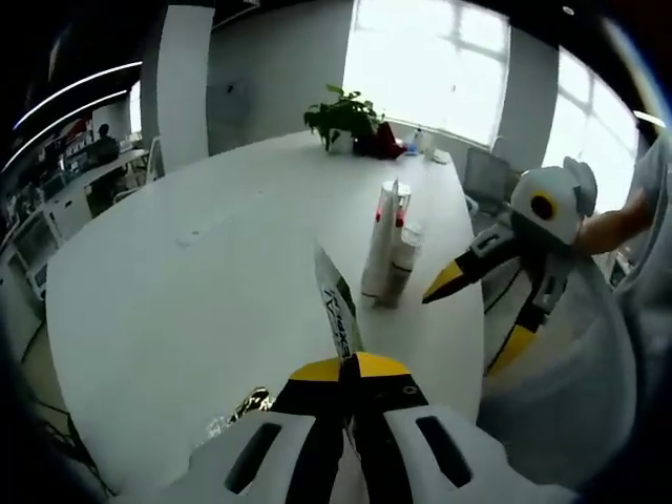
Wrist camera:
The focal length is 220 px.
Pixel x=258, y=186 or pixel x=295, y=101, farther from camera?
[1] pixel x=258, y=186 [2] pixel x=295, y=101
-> [2]
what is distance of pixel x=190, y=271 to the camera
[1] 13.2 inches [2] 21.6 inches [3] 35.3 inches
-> [1]
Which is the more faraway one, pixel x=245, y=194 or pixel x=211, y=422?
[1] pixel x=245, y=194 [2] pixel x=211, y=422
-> [1]
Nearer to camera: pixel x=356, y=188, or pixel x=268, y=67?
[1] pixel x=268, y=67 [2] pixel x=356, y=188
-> [2]
